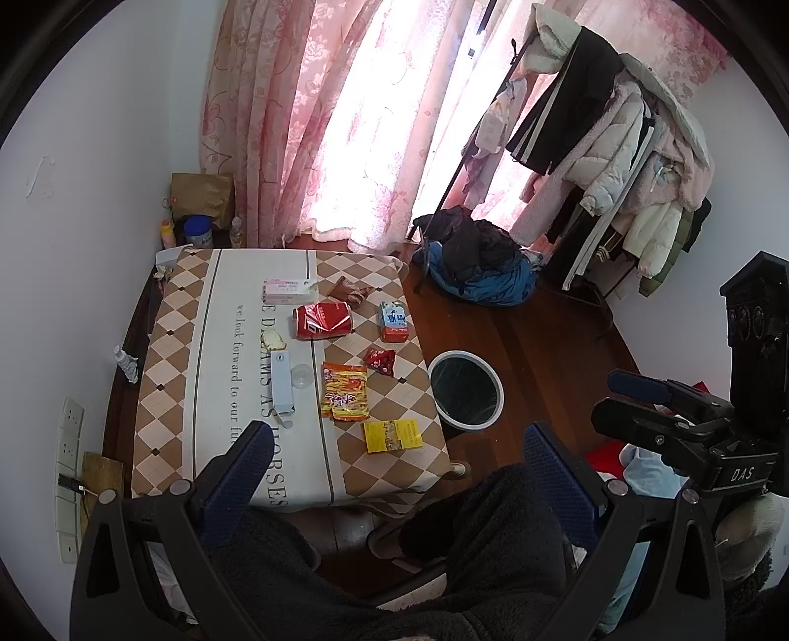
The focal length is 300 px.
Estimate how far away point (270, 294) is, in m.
0.549
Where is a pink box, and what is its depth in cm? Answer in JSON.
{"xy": [289, 291], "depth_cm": 56.5}
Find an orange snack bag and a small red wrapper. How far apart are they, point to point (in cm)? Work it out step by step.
Orange snack bag: at (344, 391), depth ≈ 50.1 cm
Small red wrapper: at (381, 361), depth ≈ 54.6 cm
Difference across the image ≈ 7.7 cm
Depth difference = 54.6 − 50.1 = 4.5 cm
Straight-line distance = √(difference across the image² + depth difference²) = √(7.7² + 4.5²) = 8.9 cm
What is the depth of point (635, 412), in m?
0.103
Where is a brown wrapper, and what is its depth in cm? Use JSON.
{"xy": [351, 292], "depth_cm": 62.9}
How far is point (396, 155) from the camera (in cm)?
100.8
